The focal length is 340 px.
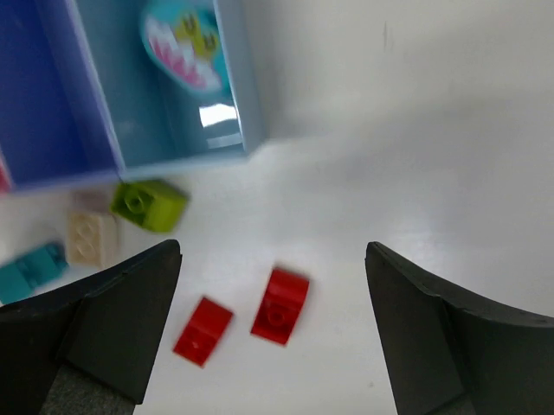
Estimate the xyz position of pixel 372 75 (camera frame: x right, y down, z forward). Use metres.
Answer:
(0.060, -0.088, 0.229)

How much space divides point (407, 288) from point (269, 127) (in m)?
0.174

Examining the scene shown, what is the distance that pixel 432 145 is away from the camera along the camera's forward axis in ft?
0.778

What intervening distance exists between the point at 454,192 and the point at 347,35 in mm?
133

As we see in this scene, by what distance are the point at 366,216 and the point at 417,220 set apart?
0.124ft

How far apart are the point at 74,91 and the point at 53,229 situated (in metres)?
0.121

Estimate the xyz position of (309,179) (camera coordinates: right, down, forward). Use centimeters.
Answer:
(1.8, -1.9, 25.4)

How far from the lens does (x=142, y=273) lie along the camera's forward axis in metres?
0.112

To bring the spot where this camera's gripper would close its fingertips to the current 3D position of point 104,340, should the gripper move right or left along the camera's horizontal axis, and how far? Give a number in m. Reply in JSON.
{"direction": "left", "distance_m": 0.042}

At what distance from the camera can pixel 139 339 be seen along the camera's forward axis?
0.362ft

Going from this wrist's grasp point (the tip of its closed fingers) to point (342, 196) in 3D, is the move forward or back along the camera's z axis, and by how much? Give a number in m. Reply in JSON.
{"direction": "forward", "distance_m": 0.105}

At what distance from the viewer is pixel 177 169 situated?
0.606 feet

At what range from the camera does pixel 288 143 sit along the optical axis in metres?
0.248

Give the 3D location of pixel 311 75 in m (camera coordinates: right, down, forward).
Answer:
(0.018, -0.089, 0.233)

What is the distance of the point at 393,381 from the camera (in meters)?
0.112

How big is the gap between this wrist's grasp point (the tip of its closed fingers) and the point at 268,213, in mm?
117

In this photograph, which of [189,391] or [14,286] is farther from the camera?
[189,391]

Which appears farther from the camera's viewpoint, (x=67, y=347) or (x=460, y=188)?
(x=460, y=188)

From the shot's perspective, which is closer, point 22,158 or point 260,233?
point 22,158

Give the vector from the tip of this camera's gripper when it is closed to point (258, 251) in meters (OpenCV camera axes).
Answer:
(-0.015, 0.018, 0.126)

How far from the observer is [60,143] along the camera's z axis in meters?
0.240

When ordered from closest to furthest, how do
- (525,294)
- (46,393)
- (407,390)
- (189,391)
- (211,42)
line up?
(46,393) → (407,390) → (211,42) → (525,294) → (189,391)

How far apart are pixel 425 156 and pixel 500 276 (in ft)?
0.369

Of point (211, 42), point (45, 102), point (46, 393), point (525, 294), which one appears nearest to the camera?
point (46, 393)

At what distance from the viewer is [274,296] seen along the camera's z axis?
26.4cm

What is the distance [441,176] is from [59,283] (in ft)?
1.105

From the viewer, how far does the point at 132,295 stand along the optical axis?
4.16 inches
